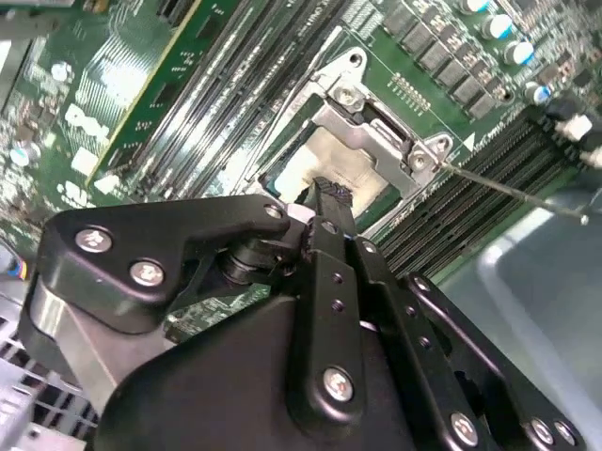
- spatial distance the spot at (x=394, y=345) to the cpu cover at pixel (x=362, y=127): 104 mm.
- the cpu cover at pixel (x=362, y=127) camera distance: 162 mm.
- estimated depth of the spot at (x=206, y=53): 149 mm.
